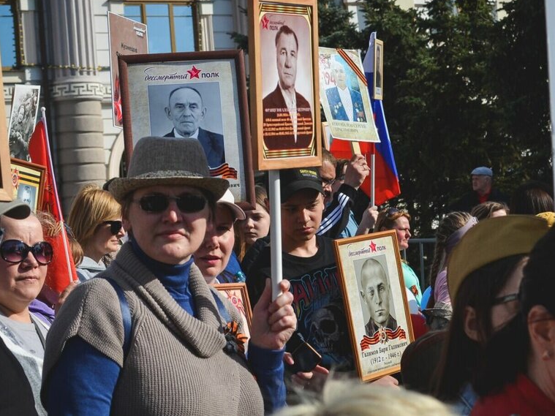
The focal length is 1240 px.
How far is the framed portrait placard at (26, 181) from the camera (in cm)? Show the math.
Opposite edges: (32, 162), (32, 211)
Physical size ≈ 23.9 cm
Apparent size = 211 - 162 = 49 px
Depth = focal length * physical size / apparent size = 1240 * 23.9 / 49 = 604.8 cm
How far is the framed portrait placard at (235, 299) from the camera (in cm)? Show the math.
Opposite edges: (212, 284), (248, 330)
Physical size ≈ 23.6 cm
Apparent size = sqrt((248 - 212)^2 + (330 - 284)^2) = 58 px
Depth = focal length * physical size / apparent size = 1240 * 23.6 / 58 = 504.6 cm
